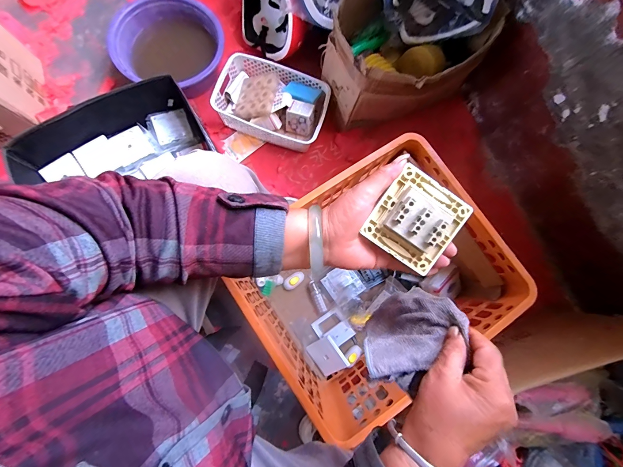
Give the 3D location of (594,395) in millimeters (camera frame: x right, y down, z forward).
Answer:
(575, 330, 598)

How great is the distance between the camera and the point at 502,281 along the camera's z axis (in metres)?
0.601

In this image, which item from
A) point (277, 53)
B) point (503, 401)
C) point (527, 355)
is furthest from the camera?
point (277, 53)

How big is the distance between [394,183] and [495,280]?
458 millimetres

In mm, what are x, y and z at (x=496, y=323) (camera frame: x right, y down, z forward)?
(336, 163, 535)

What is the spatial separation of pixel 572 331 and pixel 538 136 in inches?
18.65

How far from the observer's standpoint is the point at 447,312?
12.13 inches

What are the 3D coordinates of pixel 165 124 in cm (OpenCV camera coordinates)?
(-39.2, -29.3, 78.8)

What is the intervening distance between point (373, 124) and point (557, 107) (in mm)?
425

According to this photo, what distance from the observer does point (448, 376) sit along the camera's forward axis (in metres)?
0.254

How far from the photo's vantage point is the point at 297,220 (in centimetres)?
29.9

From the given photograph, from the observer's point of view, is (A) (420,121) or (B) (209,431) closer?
(B) (209,431)

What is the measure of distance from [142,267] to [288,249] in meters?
0.141

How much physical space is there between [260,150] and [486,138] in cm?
68.8

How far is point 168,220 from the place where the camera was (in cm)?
28.0

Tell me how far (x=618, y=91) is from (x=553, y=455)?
717 mm

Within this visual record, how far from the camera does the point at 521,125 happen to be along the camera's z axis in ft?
2.566

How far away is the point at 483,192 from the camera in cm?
86.9

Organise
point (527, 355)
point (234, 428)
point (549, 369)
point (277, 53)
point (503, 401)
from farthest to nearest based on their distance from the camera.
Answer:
1. point (277, 53)
2. point (527, 355)
3. point (549, 369)
4. point (234, 428)
5. point (503, 401)

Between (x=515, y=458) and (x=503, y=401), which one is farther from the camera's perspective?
(x=515, y=458)

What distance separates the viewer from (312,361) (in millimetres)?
714

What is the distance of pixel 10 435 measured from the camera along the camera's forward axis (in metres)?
0.147

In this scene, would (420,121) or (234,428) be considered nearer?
(234,428)
